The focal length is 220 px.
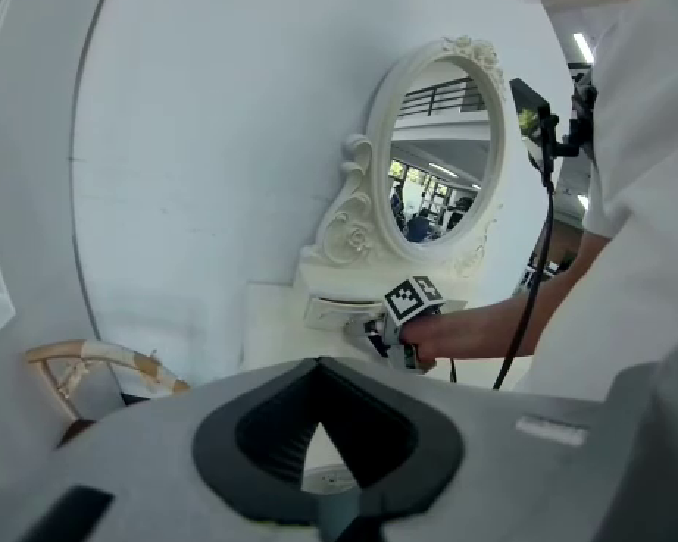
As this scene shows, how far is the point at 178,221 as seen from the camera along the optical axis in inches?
18.08

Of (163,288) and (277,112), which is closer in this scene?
(277,112)

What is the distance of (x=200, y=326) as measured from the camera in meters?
0.618

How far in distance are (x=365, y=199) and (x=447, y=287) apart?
489 mm

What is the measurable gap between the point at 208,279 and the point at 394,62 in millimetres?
784

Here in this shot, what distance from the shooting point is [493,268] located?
1000 millimetres

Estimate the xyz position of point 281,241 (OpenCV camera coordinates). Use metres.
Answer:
(-0.153, -0.079, 0.576)

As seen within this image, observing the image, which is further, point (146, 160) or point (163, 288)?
point (163, 288)

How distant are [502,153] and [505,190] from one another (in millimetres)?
156

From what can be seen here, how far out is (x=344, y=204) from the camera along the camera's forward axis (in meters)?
0.528

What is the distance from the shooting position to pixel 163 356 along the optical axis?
628mm

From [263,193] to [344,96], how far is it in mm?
314

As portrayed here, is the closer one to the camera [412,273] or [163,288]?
[163,288]

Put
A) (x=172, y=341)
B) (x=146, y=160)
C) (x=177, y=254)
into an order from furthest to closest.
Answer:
(x=172, y=341) → (x=177, y=254) → (x=146, y=160)

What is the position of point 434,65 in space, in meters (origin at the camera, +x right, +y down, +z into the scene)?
(0.292, -0.576, 0.468)

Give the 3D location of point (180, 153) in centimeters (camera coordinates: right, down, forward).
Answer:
(-36.1, -27.1, 39.2)

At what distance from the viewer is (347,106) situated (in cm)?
46.4

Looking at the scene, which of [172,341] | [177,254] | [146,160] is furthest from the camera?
[172,341]

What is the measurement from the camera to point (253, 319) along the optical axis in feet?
1.562

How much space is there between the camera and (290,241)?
0.583 m

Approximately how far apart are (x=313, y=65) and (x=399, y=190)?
0.409 m

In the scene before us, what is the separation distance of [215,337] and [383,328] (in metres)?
0.559

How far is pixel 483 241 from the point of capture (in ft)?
2.810
